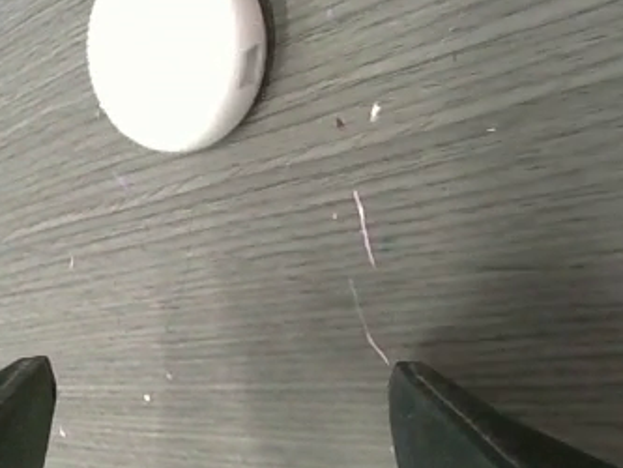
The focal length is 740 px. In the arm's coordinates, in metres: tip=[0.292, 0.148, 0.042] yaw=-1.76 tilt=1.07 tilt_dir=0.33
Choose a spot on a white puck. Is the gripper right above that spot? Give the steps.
White puck: at (174, 42)
Spot straight below the gripper: (308, 364)
Gap right in the picture ≈ -0.025 m
Gap up in the picture ≈ 0.076 m
Picture right, in the arm's axes = (cos(yaw), sin(yaw)) = (cos(-1.76), sin(-1.76)) = (-0.188, -0.982)
Picture up, in the arm's axes = (-sin(yaw), cos(yaw)) = (0.982, -0.188)
Move = gap right · picture right + gap up · picture up = -0.025 · (-0.188, -0.982) + 0.076 · (0.982, -0.188) = (0.079, 0.010) m
New position = tip + move = (0.292, 0.148) + (0.079, 0.010) = (0.371, 0.158) m
Distance to move = √(0.079² + 0.010²) = 0.080 m
Lined up (within 0.02 m)? 0.080 ≥ 0.02, so no
